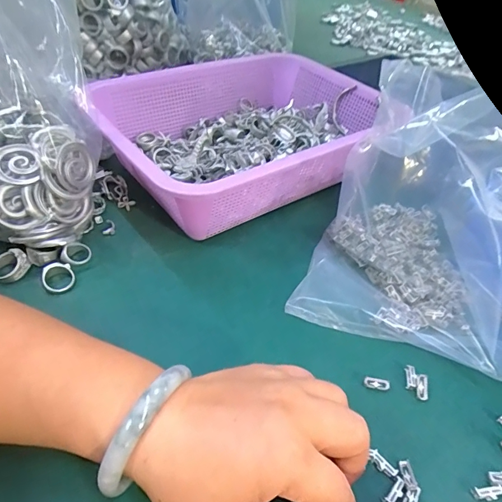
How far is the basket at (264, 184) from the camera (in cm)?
42.9
